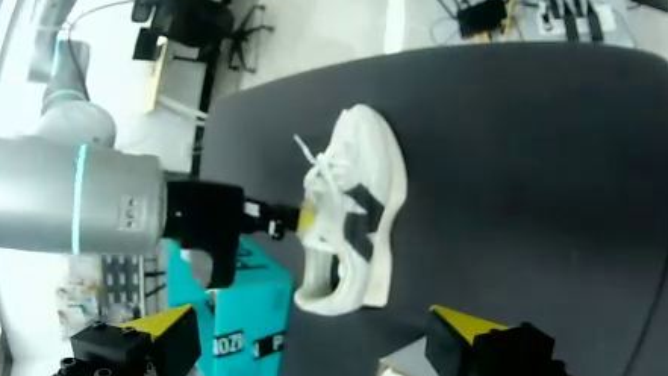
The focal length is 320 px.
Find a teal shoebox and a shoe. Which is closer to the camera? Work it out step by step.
Teal shoebox: at (241, 317), depth ≈ 55.0 cm
Shoe: at (355, 182), depth ≈ 39.6 cm
Comparison: 39.6 < 55.0
Closer to the camera: shoe
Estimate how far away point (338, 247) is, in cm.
38.4
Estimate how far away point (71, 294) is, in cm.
251.9
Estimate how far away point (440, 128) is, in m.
0.378
